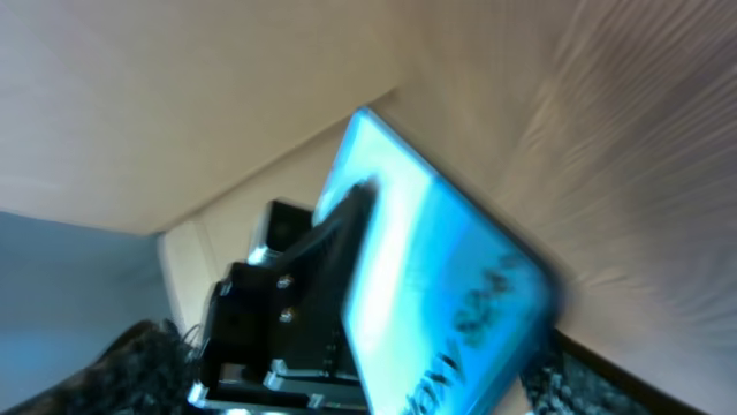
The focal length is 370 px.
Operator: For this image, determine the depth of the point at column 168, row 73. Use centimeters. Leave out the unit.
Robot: 56.7
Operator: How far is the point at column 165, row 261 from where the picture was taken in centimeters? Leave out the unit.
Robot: 111.5
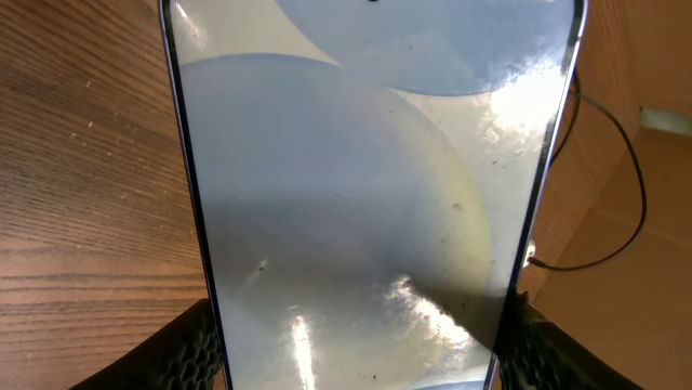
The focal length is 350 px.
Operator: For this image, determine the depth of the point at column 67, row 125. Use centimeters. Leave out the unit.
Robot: 19.7
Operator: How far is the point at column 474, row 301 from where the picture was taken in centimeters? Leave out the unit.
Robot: 8.8
